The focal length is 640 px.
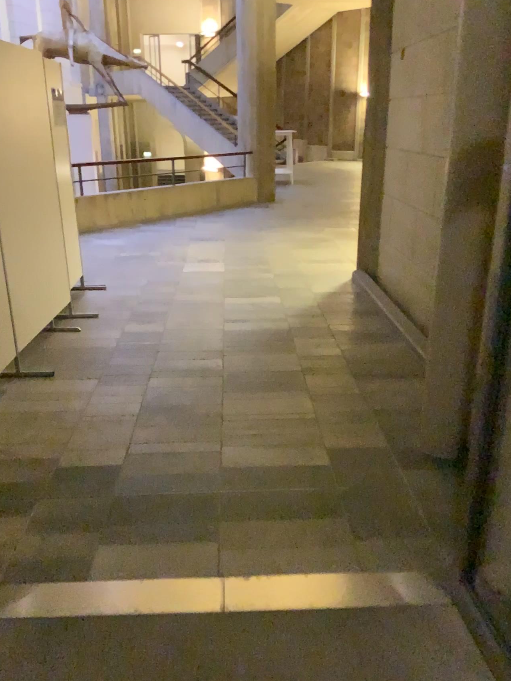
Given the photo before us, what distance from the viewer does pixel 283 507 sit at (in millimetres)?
2571

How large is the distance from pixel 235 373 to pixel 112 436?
1.00 meters

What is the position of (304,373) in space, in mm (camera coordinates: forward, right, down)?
(3909, 301, 201)

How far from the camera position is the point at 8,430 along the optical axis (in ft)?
10.6

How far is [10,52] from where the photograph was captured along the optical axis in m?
3.79

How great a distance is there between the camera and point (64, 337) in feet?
15.0

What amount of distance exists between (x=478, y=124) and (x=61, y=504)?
2255 mm

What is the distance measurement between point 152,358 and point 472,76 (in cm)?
255

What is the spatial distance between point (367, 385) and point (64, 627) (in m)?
2.25

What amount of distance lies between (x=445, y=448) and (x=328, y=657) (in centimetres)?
132

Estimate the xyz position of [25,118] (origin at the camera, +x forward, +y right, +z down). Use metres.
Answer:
(4.06, -1.47, -1.42)

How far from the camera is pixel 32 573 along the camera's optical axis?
7.19ft

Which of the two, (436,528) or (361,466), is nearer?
(436,528)

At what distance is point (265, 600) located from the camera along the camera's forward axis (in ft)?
6.83

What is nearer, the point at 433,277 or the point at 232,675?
the point at 232,675

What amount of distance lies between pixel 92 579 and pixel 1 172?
252cm

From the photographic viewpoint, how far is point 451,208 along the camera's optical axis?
103 inches

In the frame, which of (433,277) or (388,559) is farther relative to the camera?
(433,277)

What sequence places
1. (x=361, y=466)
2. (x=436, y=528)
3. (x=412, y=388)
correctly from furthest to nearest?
(x=412, y=388), (x=361, y=466), (x=436, y=528)

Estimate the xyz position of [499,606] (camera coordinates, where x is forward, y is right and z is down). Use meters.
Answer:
(2.00, 0.76, 0.84)

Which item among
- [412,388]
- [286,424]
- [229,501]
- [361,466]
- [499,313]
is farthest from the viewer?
[412,388]

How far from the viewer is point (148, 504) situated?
2591 millimetres

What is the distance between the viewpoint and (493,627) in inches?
76.2
